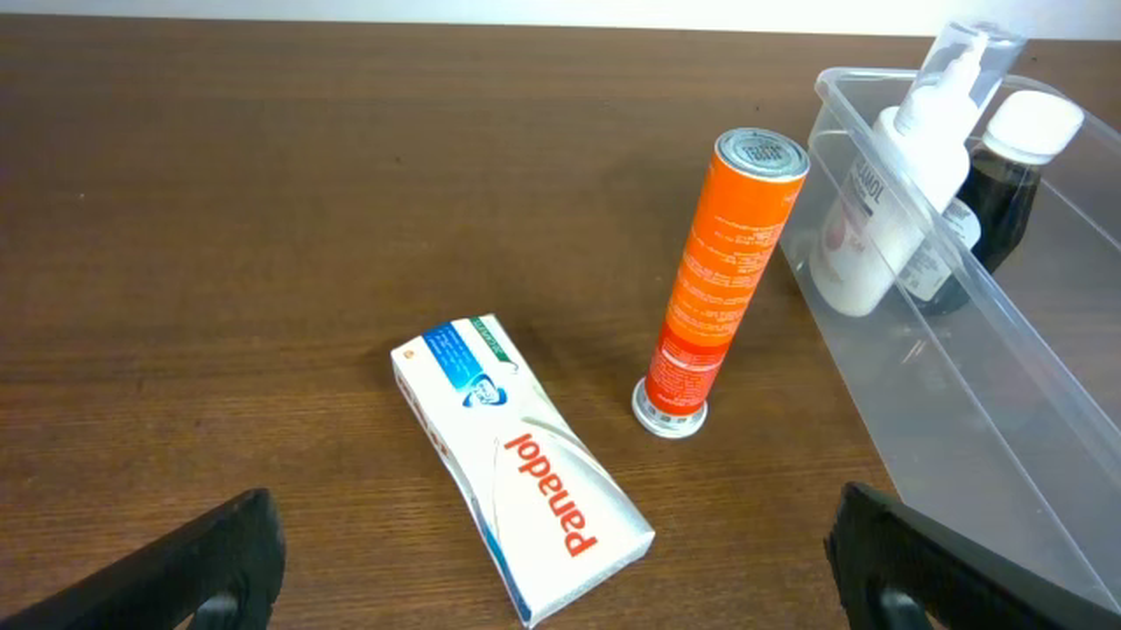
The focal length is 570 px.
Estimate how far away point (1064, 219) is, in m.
0.292
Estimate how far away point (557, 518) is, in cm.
19.8
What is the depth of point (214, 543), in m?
0.077
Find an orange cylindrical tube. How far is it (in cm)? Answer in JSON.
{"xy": [761, 163], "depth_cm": 16.0}
